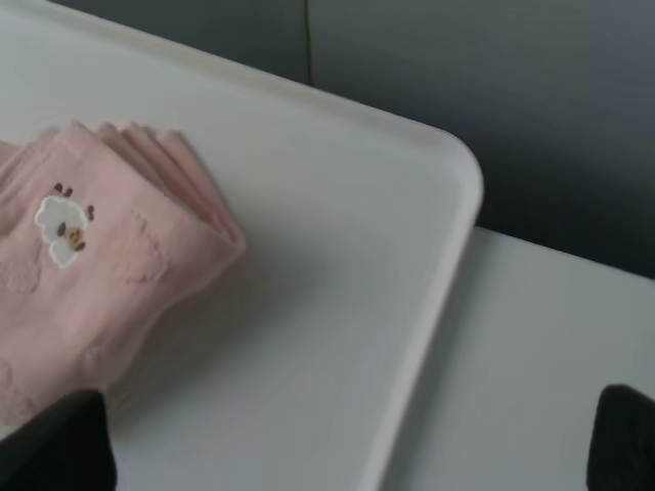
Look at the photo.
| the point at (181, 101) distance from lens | 371 millimetres |
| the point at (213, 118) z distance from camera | 369 millimetres |
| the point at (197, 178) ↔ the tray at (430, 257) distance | 141 millimetres |
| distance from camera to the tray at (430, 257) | 352 millimetres |
